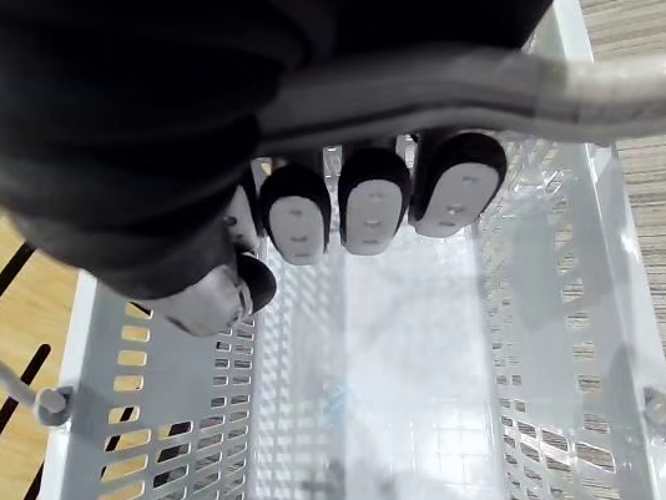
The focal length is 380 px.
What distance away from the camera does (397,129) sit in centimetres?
7.4

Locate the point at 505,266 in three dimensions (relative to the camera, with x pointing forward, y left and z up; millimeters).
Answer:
(298, -131, -13)

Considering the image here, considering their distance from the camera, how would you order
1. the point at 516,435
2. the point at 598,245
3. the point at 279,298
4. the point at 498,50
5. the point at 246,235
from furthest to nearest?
the point at 279,298, the point at 516,435, the point at 598,245, the point at 246,235, the point at 498,50

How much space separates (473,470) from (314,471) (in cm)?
13.4

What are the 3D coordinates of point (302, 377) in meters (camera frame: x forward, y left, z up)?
(0.374, 0.031, -0.129)

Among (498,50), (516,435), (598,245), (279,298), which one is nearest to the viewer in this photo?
(498,50)

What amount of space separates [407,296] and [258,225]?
0.297 meters

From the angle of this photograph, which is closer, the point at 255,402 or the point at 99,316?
the point at 99,316

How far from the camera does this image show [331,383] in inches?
14.46

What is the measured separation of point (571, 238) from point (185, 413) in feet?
0.801

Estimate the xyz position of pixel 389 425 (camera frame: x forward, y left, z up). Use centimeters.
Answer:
(33.7, -5.1, -15.9)

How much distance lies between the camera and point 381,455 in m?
0.324

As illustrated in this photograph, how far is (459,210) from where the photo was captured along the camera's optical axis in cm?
10.1

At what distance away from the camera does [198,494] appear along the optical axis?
0.835 feet

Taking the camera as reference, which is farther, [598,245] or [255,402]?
[255,402]

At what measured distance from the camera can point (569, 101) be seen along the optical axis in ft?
0.235

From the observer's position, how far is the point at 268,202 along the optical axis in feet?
0.294

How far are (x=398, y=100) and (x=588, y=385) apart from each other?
156 mm

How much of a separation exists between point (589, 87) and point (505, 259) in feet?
0.803

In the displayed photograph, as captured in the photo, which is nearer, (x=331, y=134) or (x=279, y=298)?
(x=331, y=134)

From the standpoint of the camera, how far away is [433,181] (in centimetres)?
8.9

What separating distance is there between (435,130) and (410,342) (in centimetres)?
31.2

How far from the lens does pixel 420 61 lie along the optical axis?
65mm
